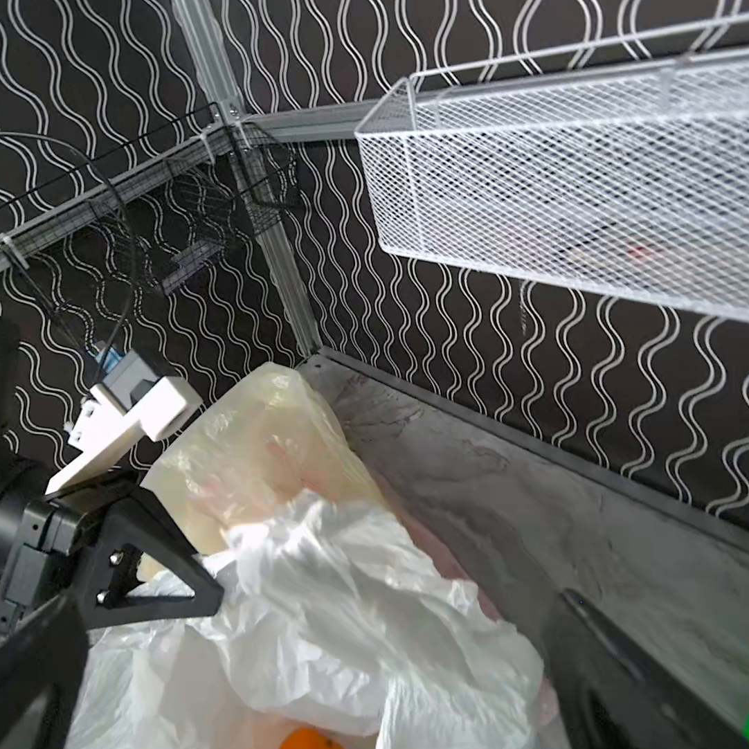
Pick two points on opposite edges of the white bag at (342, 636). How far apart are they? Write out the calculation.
True size ≈ 24.1 cm
Opposite edges: (103, 636), (521, 636)
Size in pixels = 521 − 103 = 418 px
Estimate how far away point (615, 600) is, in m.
0.44
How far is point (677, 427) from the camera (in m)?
0.48
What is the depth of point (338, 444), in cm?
60.2
